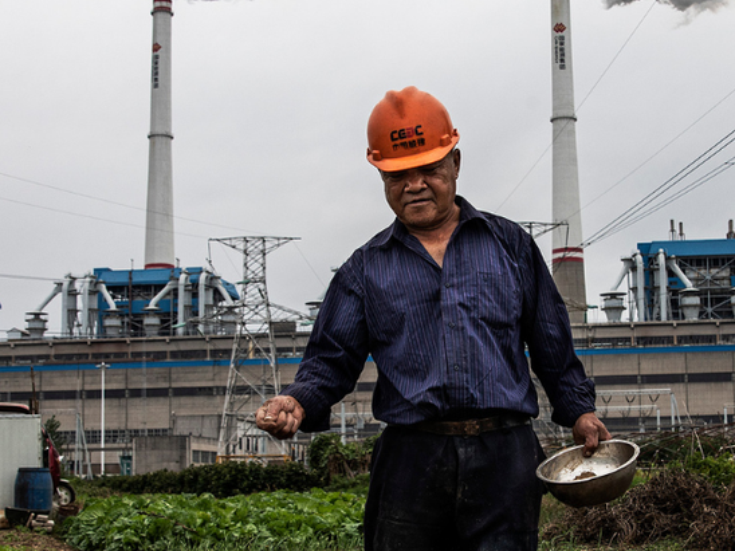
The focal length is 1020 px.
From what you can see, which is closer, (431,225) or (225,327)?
(431,225)

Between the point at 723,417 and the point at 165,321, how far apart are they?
3548 centimetres

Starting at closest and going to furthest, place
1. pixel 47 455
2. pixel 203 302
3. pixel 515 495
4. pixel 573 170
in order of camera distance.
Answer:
pixel 515 495 < pixel 47 455 < pixel 573 170 < pixel 203 302

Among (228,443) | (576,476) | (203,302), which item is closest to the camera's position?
(576,476)

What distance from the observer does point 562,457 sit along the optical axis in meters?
3.14

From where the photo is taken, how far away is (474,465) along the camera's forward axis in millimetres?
2491

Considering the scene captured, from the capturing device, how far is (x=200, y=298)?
6603cm

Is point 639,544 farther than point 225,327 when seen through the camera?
No

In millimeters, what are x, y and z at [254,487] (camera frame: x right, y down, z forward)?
(-2291, 4361, 21119)

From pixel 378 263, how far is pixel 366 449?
2407 cm

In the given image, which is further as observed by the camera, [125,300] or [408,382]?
[125,300]

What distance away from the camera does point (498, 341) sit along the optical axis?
264cm

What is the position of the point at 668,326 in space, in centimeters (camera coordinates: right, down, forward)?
(1857, 312, 6104)

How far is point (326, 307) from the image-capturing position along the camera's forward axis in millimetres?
2844

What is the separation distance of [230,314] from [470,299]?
202 ft

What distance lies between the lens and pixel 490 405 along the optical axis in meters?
2.50

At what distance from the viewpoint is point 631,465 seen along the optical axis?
284 centimetres

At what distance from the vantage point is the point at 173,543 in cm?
939

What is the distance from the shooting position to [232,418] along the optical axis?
1792 inches

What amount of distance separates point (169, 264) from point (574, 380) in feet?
217

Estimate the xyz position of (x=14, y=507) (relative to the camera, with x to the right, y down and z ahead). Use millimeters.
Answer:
(-5237, 3494, 15838)

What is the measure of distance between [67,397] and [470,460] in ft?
219

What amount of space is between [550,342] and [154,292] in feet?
222
